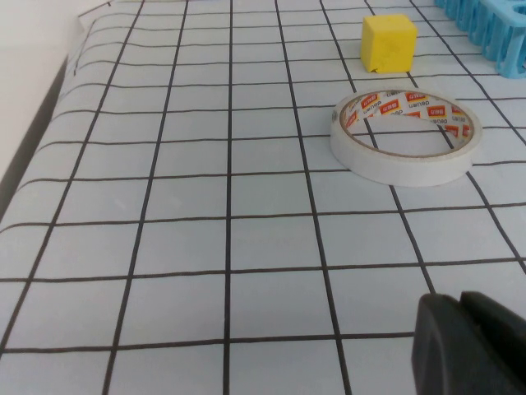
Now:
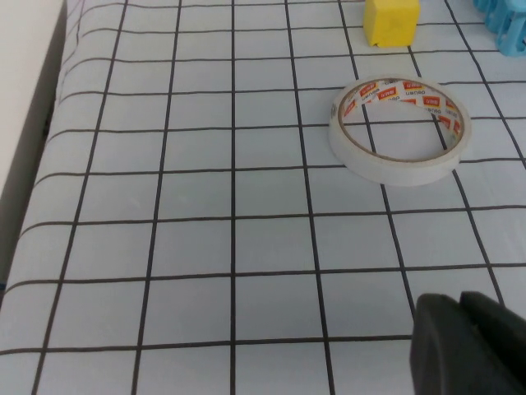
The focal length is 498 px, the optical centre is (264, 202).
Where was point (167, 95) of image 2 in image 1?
[161, 113]
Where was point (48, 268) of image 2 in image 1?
[17, 267]
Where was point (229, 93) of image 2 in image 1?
[226, 111]
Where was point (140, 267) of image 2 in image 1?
[122, 265]
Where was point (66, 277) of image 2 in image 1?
[36, 276]
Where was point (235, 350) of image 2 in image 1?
[229, 349]
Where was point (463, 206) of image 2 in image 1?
[481, 203]
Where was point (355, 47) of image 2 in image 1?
[353, 73]
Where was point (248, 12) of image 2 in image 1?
[246, 49]
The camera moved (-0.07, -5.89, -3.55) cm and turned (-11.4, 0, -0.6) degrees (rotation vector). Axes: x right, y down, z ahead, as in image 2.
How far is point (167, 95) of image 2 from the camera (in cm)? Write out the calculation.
In image 1: (161, 113)
Lens distortion: small
Without the rotation = (161, 113) rotated by (11.4, 0, 0.6) degrees = (157, 4)
Parallax in y = 4 - 95 = -91 px
Pixels from centre = 4 - 202 = -198 px
Depth = (focal length · move down - pixels from centre · move ahead) / parallax = (498 · (-5.89) - (-198) · (-3.55)) / (-91) = (-2933.22 - 702.9) / (-91) = -3636.12 / (-91) = 40.0 cm
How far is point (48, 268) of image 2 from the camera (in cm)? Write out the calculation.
In image 1: (17, 267)
Lens distortion: small
Without the rotation = (17, 267) rotated by (11.4, 0, 0.6) degrees = (18, 165)
Parallax in y = 165 - 268 = -103 px
Pixels from centre = 165 - 202 = -37 px
Depth = (focal length · move down - pixels from centre · move ahead) / parallax = (498 · (-5.89) - (-37) · (-3.55)) / (-103) = (-2933.22 - 131.35) / (-103) = -3064.57 / (-103) = 29.8 cm
